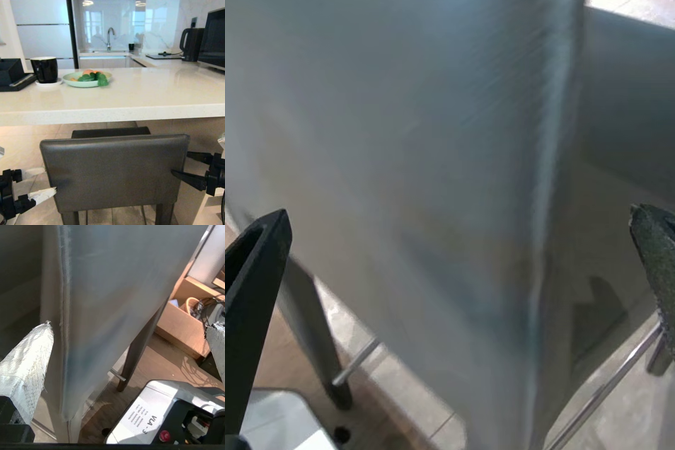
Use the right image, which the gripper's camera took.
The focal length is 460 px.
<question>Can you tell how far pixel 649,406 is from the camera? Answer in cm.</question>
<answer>Somewhere near 75.4 cm.</answer>
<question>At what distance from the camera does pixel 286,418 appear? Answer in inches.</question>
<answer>Depth: 21.8 in.</answer>
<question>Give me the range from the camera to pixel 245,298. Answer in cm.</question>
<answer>Close to 9.0 cm.</answer>
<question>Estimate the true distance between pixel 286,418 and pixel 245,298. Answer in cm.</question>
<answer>It's about 54.2 cm.</answer>
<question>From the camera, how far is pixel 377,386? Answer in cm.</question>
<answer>The camera is 80.7 cm from pixel 377,386.</answer>
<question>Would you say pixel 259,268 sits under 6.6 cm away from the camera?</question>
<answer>No.</answer>
